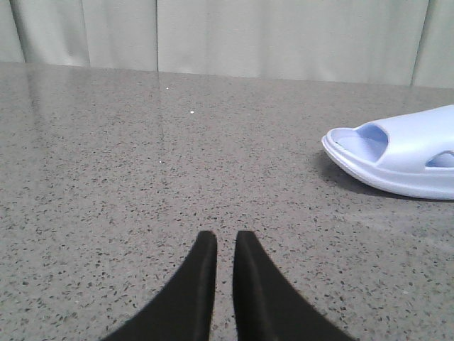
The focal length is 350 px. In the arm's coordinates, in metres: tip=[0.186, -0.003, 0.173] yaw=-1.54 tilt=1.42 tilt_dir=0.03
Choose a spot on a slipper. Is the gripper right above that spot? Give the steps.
Slipper: at (404, 152)
Going straight down, the gripper lands: below the image
Error right in the image ≈ 0.143 m
Error up in the image ≈ 0.157 m
Image right, in the arm's axes = (cos(yaw), sin(yaw)) = (cos(-1.54), sin(-1.54)) = (0.031, -1.000)
Image up, in the arm's axes = (-sin(yaw), cos(yaw)) = (1.000, 0.031)
Move = error right × image right + error up × image up = 0.143 × (0.031, -1.000) + 0.157 × (1.000, 0.031) = (0.161, -0.138) m
Goal = tip + move = (0.186, -0.003) + (0.161, -0.138) = (0.347, -0.141) m
Length of the move = √(0.161² + (-0.138)²) = 0.212 m
Lined up (within 0.02 m)? 0.212 ≥ 0.02, so no
